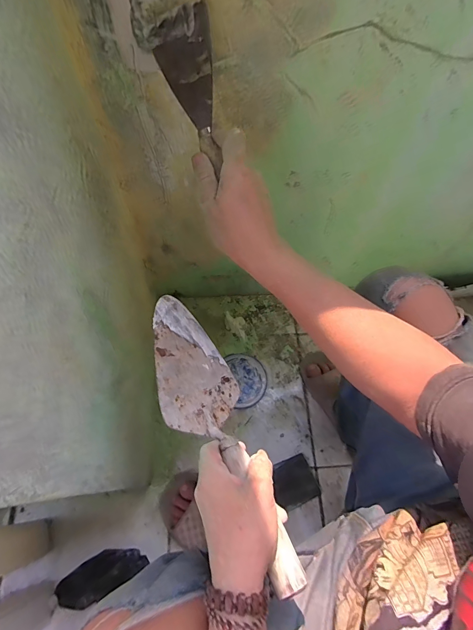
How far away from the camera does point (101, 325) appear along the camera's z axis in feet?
1.396

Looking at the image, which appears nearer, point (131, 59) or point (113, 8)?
point (113, 8)

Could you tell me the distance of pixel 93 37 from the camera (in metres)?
0.361

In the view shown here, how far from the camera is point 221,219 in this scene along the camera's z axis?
330mm

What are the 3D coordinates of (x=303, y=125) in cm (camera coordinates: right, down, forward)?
(9.2, -26.3, 47.5)

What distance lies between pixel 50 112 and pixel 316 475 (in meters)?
0.735

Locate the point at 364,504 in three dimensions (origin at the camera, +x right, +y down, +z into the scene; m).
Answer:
(0.162, 0.240, 0.436)

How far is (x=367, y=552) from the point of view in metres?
0.356

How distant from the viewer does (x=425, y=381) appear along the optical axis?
0.299 m

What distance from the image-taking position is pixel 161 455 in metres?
0.706

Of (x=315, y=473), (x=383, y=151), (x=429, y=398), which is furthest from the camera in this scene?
(x=315, y=473)

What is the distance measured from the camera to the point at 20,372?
0.241 meters

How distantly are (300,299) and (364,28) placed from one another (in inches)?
12.24

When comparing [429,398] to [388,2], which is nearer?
[429,398]

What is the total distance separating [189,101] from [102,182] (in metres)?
0.169

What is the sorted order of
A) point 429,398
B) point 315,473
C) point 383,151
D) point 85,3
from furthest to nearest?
point 315,473 → point 383,151 → point 85,3 → point 429,398

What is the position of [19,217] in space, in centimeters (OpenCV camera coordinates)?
(-15.7, -7.0, 24.9)

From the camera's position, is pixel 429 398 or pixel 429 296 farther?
pixel 429 296

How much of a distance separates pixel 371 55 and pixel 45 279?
432 mm

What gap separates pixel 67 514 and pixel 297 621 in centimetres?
51.5

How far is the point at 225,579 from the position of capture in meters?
0.254

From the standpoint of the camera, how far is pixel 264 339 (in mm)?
830

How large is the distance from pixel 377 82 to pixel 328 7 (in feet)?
0.364
